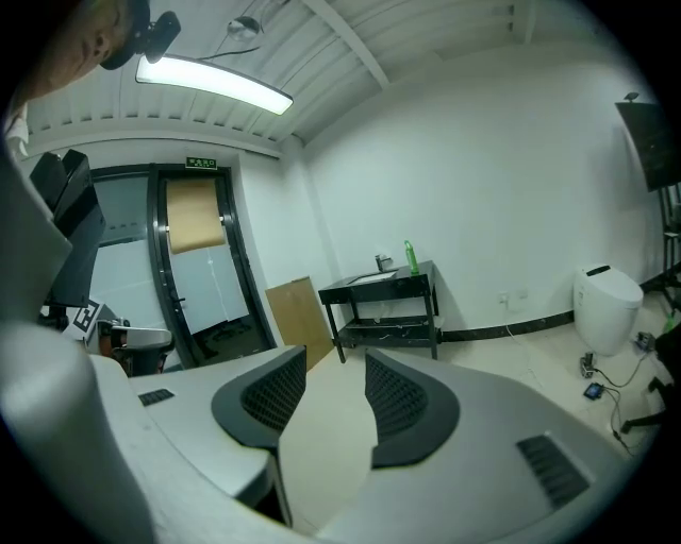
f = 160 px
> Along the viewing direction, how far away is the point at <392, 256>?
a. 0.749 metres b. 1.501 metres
b. 1.501 metres
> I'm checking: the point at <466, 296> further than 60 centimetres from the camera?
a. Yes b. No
a. Yes
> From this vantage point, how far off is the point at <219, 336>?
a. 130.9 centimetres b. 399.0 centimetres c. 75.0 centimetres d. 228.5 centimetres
a. 130.9 centimetres
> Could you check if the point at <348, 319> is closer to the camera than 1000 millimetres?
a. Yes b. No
b. No
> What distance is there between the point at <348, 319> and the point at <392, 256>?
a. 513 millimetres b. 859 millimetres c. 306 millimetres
b. 859 millimetres
